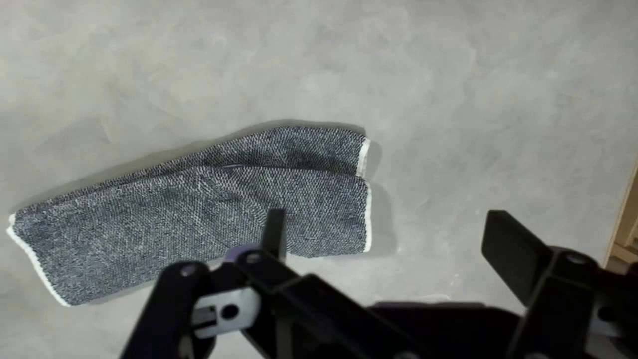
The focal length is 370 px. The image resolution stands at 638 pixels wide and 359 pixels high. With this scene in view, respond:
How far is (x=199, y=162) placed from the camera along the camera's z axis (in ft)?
1.34

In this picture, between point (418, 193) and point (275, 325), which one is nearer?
point (275, 325)

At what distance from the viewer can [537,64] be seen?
17.51 inches

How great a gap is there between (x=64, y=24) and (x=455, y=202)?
19.33 inches

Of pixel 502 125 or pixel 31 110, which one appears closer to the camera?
pixel 31 110

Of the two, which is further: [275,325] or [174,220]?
[174,220]

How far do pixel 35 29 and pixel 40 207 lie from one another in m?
0.18

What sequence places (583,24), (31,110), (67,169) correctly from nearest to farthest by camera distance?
(31,110)
(67,169)
(583,24)

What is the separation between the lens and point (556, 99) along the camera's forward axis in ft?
1.53

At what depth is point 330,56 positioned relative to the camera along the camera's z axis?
1.330 ft

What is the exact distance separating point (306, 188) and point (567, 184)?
15.00 inches

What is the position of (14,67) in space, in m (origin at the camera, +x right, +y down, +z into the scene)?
(-0.306, -0.114, 0.366)

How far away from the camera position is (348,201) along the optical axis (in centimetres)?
41.3

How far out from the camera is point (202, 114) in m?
0.41

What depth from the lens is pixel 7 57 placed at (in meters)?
0.36

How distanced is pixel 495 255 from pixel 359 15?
1.058 ft

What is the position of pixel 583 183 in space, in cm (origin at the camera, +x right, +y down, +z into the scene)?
(37.1, 0.3, 51.8)

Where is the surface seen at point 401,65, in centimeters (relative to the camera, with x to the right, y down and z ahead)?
(9.2, -13.4, 42.0)

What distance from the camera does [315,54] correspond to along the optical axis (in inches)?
15.85

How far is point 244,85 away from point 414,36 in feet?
0.65

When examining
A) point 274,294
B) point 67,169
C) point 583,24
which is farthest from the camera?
point 583,24

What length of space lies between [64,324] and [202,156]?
0.30 meters

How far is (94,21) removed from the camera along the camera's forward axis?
36.3cm
